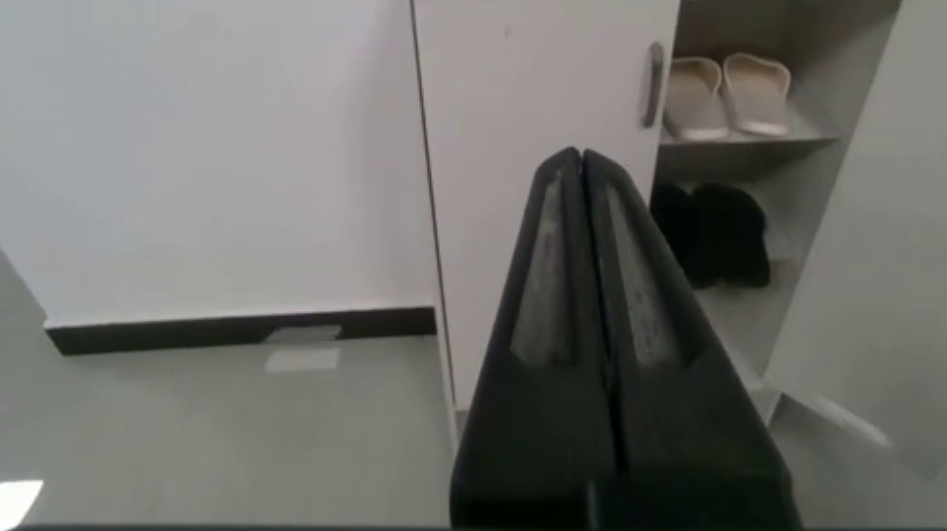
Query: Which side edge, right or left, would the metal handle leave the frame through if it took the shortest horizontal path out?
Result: Right.
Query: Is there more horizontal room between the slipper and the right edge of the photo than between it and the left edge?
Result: No.
